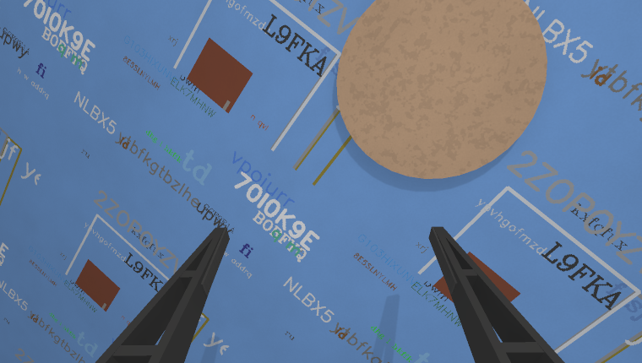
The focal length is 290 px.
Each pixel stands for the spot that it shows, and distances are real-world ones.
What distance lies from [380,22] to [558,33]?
73mm

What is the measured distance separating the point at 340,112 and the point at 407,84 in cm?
3.3

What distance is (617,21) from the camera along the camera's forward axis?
11.0 cm

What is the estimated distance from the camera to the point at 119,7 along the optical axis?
16.8 cm

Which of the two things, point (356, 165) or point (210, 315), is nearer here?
point (356, 165)

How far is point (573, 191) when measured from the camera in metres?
0.123

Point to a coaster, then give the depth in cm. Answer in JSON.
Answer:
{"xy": [441, 77], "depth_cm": 12.7}

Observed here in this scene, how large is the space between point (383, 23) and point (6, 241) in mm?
304

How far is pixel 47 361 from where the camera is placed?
0.238 m

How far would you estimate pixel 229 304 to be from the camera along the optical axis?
0.598 ft

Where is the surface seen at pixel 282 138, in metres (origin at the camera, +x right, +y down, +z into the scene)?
(-0.020, -0.023, 0.155)

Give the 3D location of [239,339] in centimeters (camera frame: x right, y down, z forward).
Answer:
(-5.1, 10.1, 18.5)

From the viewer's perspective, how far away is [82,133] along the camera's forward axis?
190 mm

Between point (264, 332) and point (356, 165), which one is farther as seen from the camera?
point (264, 332)

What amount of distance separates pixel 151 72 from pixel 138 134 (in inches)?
1.49

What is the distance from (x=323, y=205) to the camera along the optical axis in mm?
155

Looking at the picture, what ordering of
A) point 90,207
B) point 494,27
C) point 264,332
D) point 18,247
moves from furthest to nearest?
point 18,247 > point 90,207 > point 264,332 > point 494,27

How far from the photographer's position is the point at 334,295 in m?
0.162
